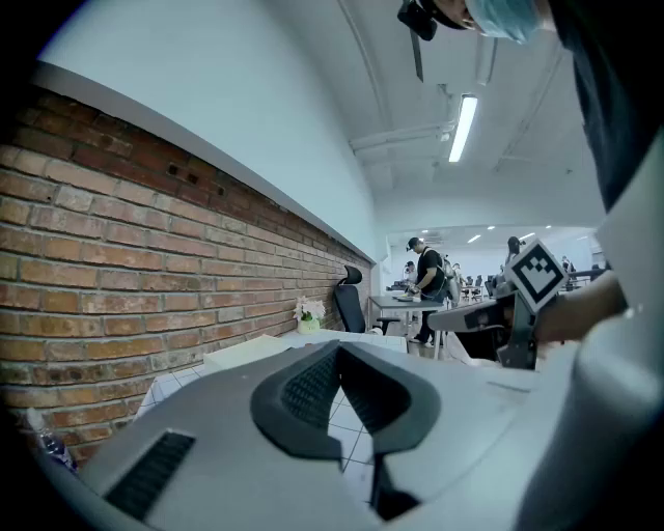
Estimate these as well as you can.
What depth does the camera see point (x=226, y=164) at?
Roughly 0.428 metres.

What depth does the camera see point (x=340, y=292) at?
Roughly 1.343 metres.

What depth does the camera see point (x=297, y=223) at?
Roughly 0.960 metres.

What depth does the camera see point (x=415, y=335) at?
Roughly 2.730 metres.

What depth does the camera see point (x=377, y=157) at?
Roughly 2.253 metres.

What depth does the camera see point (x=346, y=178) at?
Roughly 1.512 metres.

